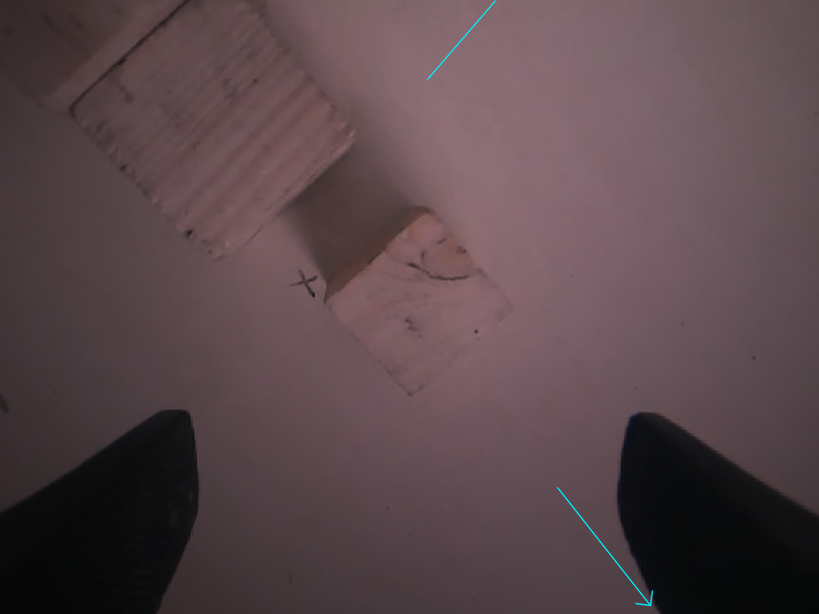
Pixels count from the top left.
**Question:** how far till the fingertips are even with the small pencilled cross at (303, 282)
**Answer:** The small pencilled cross at (303, 282): 9.5 cm.

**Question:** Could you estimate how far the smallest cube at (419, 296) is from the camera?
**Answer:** It's about 17.5 cm away.

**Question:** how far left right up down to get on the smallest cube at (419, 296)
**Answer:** Correction is 0.4 cm to the right and 0.7 cm up.

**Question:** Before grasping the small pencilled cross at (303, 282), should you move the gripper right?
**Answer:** No.

